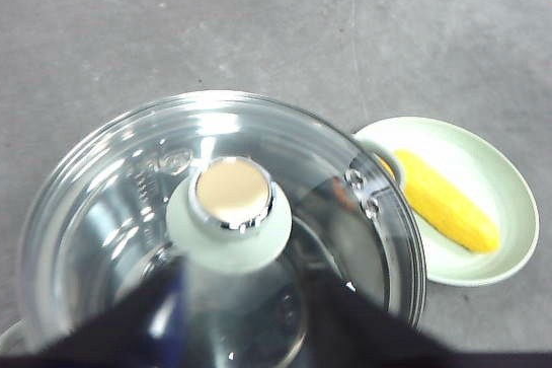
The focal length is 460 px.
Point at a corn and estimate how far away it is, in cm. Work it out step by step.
Location: (444, 206)
Opposite edges: (428, 221), (456, 188)
Size in the image = √((456 − 428)² + (221 − 188)²) = 43 px
Real size ≈ 4.2 cm
Distance from the camera = focal length × real size / size in the image = 460 × 4.2 / 43 = 44.9 cm
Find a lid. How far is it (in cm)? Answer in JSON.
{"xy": [239, 184], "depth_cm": 24.6}
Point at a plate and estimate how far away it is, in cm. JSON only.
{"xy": [464, 157], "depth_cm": 51.5}
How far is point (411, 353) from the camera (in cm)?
7.8
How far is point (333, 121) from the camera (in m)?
0.545
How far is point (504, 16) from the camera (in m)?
0.695
